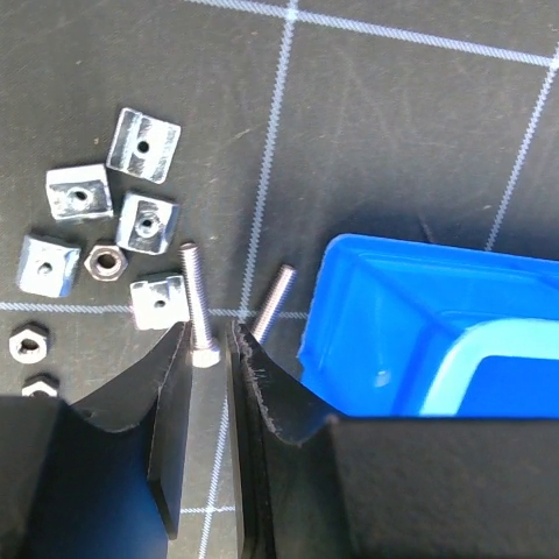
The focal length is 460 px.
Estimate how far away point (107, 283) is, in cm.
17.1
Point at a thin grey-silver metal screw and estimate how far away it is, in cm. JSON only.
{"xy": [280, 290], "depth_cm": 17.8}
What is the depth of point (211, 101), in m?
0.152
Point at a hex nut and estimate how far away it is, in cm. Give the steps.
Position in the image: (29, 342)
Endpoints: (8, 344), (48, 344)
Size in the image = 48 − 8 = 40 px
Real size ≈ 1.4 cm
Distance = focal length × real size / size in the image = 460 × 1.4 / 40 = 16.1 cm
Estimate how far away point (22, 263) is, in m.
0.156
